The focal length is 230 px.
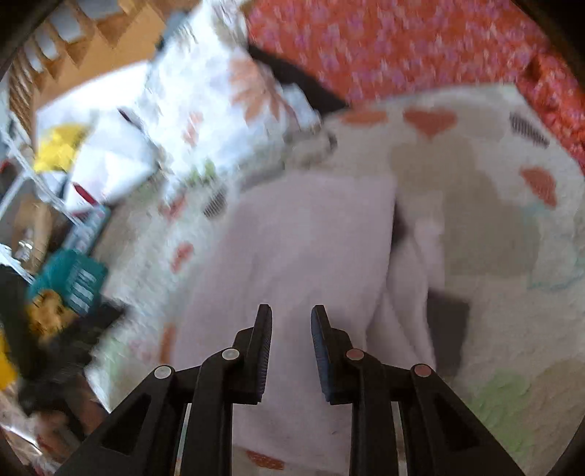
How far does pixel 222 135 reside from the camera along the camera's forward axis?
0.388m

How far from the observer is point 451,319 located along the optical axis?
0.120 m

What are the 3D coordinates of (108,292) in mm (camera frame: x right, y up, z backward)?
(-497, -112, -466)

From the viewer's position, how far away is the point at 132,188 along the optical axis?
670 millimetres

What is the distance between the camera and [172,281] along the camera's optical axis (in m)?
0.347

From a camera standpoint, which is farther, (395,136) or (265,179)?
(265,179)

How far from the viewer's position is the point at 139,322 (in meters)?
0.333

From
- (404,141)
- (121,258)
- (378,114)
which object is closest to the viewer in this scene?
(404,141)

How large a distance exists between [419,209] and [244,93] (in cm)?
35.1

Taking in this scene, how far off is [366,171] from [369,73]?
0.259m

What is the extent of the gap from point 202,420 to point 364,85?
503 millimetres

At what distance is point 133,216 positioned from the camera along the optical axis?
2.128 ft

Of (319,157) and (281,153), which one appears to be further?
(281,153)

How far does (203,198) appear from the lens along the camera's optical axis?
44.4 cm

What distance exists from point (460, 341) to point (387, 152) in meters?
0.230

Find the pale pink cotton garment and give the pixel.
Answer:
(293, 249)

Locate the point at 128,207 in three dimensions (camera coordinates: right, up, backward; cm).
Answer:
(-58.5, 16.1, -65.8)

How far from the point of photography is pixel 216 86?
326mm
